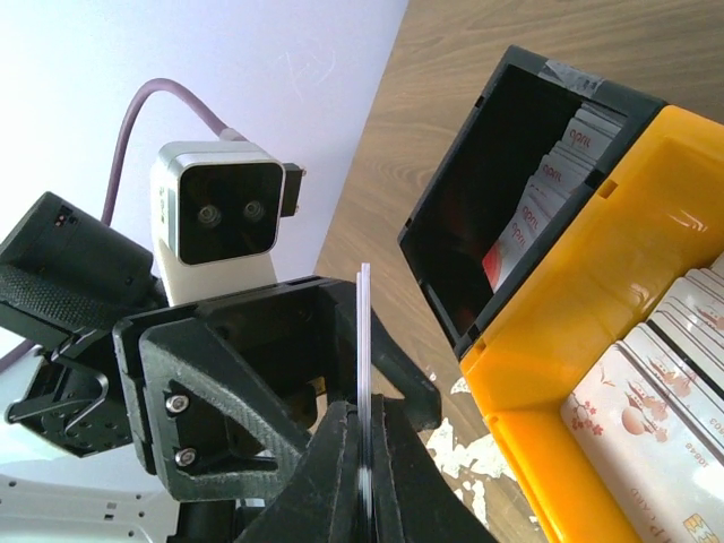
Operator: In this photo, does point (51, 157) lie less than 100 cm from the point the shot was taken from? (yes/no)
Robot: yes
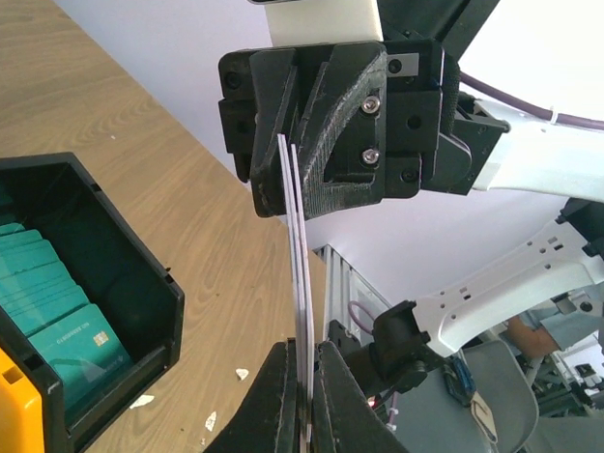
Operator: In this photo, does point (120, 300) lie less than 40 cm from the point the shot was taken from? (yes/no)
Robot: yes
